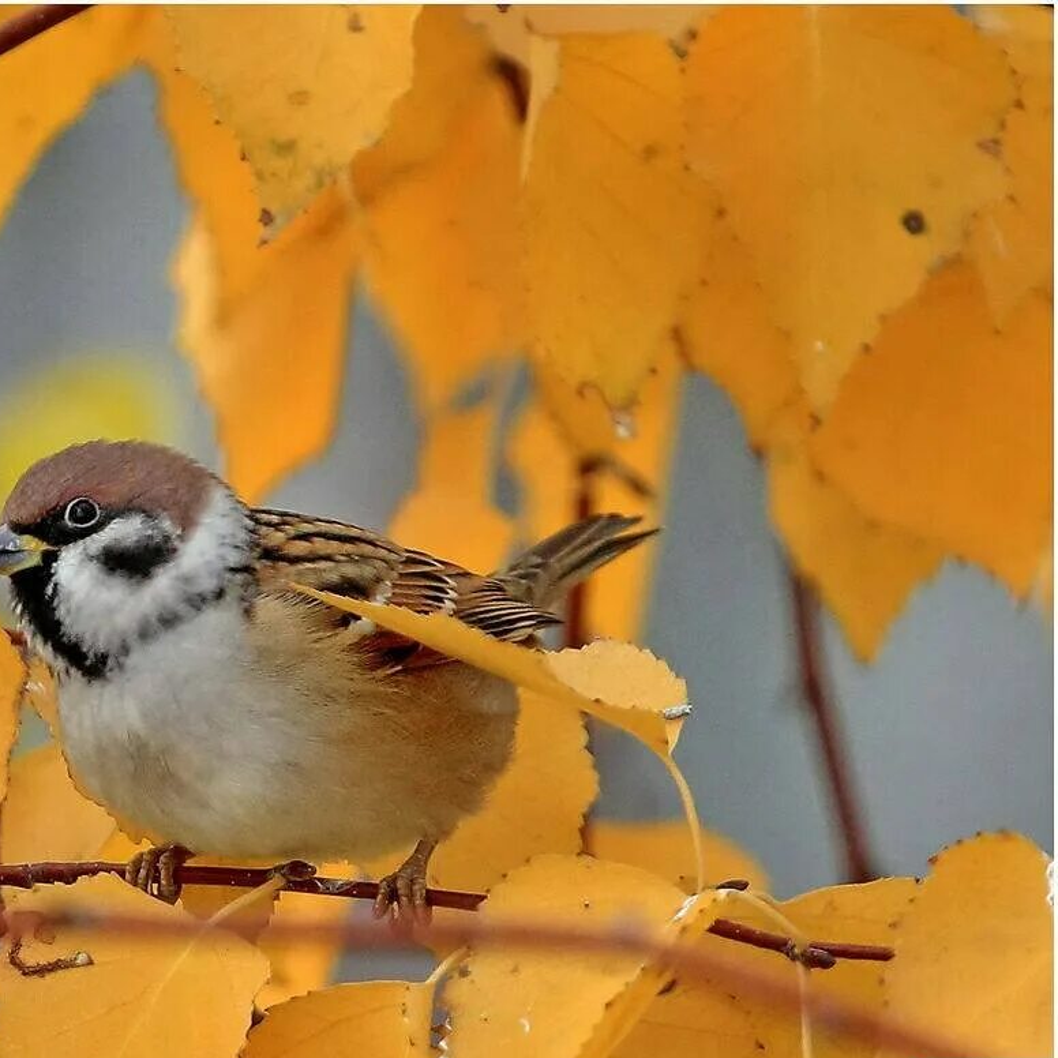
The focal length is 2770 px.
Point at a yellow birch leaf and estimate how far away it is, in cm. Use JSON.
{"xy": [552, 675], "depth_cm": 31.2}
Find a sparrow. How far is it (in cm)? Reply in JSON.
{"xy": [263, 661], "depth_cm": 44.8}
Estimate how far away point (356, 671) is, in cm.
45.0
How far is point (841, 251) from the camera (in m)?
0.368
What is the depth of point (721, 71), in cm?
37.4
